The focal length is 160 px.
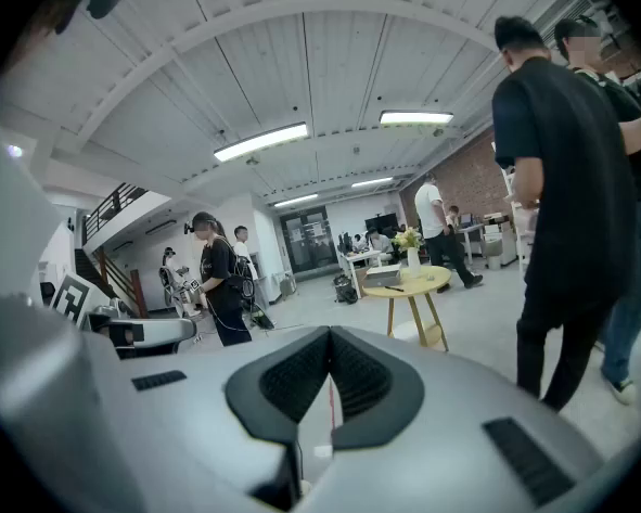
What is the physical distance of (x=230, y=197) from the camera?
11.943ft

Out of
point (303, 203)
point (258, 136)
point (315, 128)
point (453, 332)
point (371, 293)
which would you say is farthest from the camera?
point (303, 203)

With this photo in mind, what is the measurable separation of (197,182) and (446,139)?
540.2cm

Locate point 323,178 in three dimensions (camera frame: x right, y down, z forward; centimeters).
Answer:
(7.4, -212.2, 411.7)

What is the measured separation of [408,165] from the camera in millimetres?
4046

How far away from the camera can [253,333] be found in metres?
2.356

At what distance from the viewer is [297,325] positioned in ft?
7.675

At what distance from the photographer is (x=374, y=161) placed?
11.822 feet

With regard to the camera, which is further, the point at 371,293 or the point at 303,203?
the point at 303,203

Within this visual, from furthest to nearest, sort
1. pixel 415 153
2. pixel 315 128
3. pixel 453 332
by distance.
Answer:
pixel 415 153
pixel 315 128
pixel 453 332

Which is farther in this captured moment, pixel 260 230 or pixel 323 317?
pixel 260 230

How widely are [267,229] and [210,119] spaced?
3114mm

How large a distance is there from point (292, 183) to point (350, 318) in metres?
3.556

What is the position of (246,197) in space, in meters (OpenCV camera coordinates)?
(-1.819, -1.408, 3.651)

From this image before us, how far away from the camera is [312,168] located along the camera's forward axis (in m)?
3.472

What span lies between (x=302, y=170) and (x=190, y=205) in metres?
2.973

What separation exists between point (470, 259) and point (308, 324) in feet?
10.550

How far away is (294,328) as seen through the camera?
2.293 metres

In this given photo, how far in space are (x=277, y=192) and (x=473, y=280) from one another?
480.2cm

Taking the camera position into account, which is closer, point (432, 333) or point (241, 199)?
point (432, 333)

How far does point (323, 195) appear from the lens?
464.2 centimetres

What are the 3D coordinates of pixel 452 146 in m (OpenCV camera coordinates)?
(2.987, -2.453, 2.527)

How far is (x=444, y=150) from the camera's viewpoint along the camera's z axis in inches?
113.38
